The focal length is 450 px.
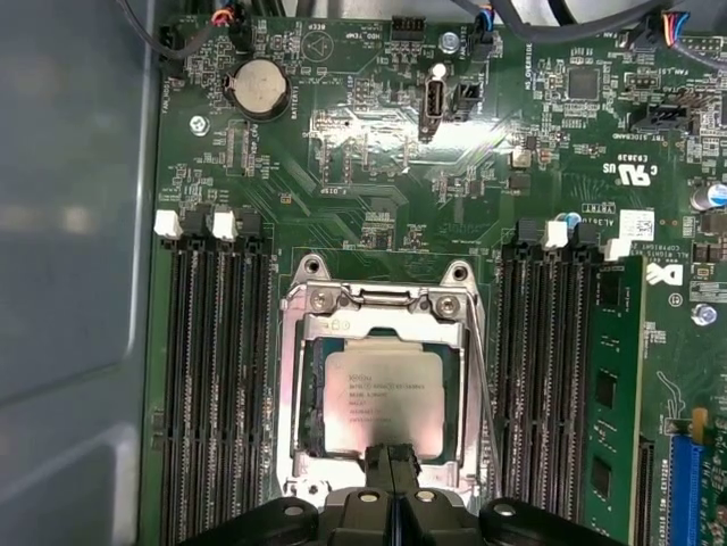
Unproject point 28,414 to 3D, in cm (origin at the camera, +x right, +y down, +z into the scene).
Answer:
(-8.7, 3.6, 11.7)

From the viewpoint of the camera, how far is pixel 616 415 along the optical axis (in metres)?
0.146

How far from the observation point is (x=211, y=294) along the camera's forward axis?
169mm

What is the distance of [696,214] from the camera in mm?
169

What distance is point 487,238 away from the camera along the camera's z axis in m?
0.170

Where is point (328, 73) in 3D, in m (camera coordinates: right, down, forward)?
(-0.012, -0.078, 0.173)

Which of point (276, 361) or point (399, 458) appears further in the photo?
point (276, 361)

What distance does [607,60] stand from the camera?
170 millimetres

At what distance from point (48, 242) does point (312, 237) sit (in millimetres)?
84

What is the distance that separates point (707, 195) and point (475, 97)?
0.091 metres

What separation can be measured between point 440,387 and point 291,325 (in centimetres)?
5.9

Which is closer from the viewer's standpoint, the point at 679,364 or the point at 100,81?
the point at 100,81

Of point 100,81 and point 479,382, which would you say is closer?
point 100,81

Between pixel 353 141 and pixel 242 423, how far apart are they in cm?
11.5

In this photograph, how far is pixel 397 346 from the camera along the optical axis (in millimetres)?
163

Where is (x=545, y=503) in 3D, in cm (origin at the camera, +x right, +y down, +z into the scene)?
(6.9, 8.4, 16.7)

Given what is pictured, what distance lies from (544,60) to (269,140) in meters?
0.109

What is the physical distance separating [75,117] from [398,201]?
107 mm

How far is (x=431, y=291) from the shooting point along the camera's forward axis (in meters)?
0.166

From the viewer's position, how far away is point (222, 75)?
173mm

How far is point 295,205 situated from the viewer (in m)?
0.172
